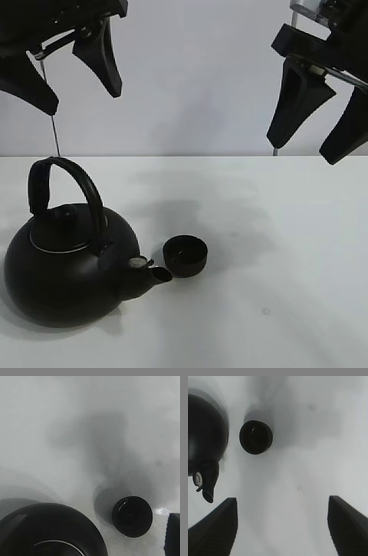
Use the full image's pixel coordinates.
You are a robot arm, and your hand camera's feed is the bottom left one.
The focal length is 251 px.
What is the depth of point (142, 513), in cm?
35.1
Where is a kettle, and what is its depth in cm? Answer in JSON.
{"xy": [52, 549], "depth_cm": 24.2}
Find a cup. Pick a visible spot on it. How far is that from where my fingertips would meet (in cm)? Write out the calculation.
Where the fingertips would meet: at (97, 532), depth: about 12.1 cm
Cup: at (132, 516), depth: about 34.9 cm
Ahead = object depth - fingertip depth = 34.9 - 12.1 = 22.8 cm
Right of the fingertips: about 4.8 cm
Down from the fingertips: about 3.8 cm
Total distance = sqrt(ahead^2 + right^2 + down^2) = sqrt(22.8^2 + 4.8^2 + 3.8^2) = 23.6 cm
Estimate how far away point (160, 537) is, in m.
0.38
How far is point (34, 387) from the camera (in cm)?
34.8
